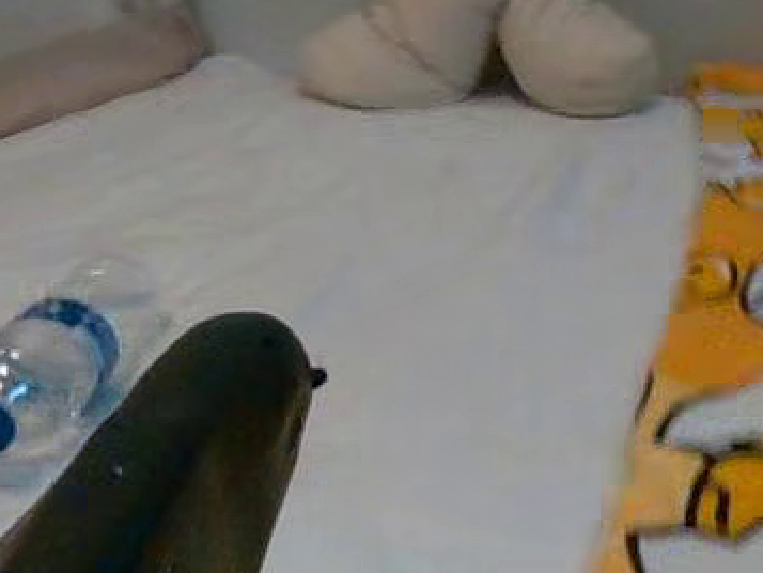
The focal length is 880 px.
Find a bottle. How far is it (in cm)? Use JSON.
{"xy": [73, 347], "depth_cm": 47.5}
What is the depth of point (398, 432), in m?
0.478
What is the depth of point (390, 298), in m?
0.628
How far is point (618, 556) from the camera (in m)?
0.382
